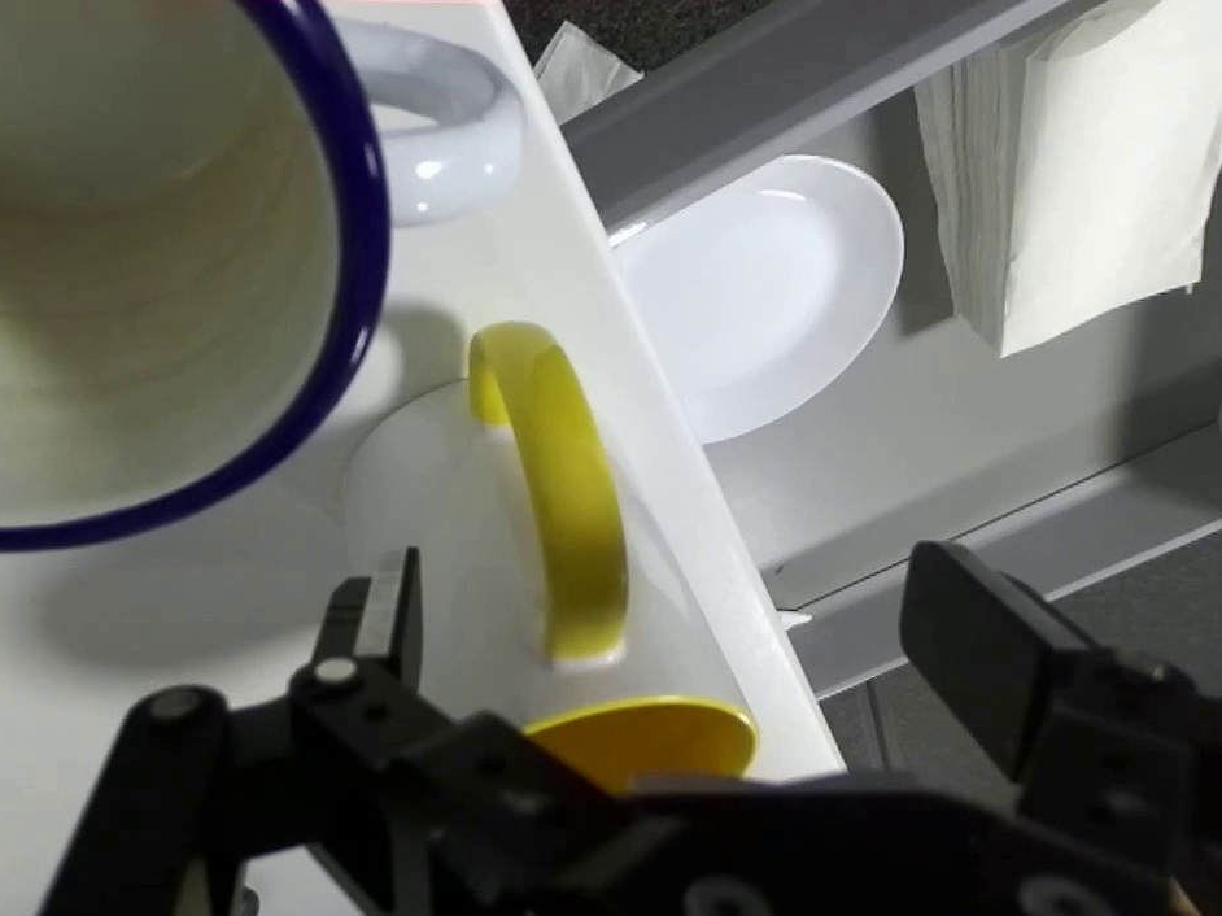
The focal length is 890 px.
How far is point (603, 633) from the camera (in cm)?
16.4
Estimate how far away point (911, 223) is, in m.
0.483
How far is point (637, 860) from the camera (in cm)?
7.5
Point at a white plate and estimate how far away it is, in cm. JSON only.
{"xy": [767, 270], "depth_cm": 48.1}
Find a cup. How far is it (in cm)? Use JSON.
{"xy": [34, 205], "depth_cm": 17.3}
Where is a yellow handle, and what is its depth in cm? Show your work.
Position in the image: (524, 384)
Edge pixels: (505, 323), (606, 651)
Size in the image = √((606 - 505)² + (651 - 323)²) = 343 px
Actual size ≈ 6.9 cm
Distance = focal length × actual size / size in the image = 890 × 6.9 / 343 = 17.9 cm
